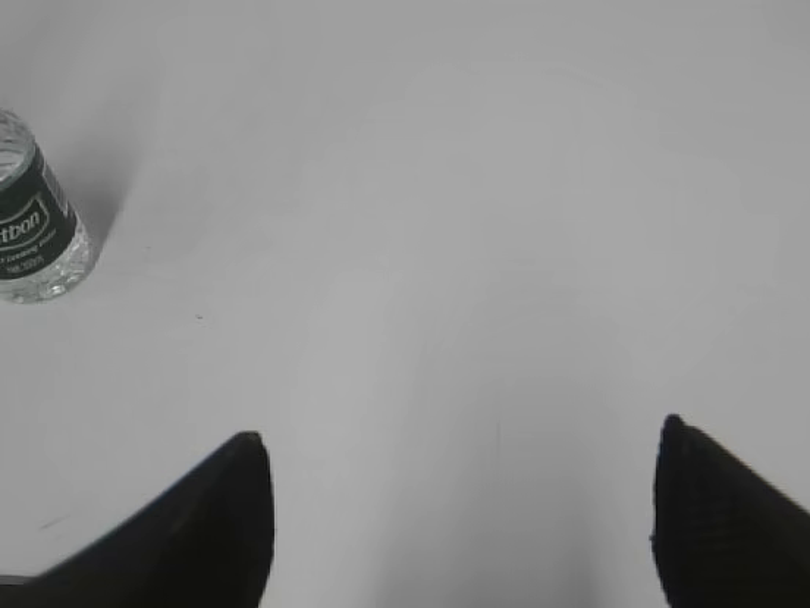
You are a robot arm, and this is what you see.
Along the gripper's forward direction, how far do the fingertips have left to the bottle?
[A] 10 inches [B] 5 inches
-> [A]
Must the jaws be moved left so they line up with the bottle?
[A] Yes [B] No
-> [A]
